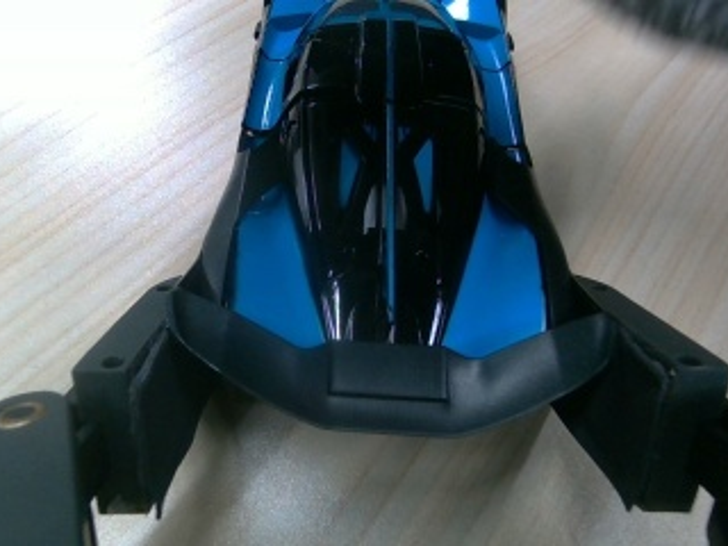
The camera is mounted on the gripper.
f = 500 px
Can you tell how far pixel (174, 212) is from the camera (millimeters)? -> 124 millimeters
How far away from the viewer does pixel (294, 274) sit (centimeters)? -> 7.7 centimeters
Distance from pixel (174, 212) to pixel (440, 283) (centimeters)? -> 7.9 centimeters
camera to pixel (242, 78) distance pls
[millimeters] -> 151 millimeters
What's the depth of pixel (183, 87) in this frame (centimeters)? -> 14.7 centimeters
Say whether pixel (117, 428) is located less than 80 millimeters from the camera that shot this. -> yes
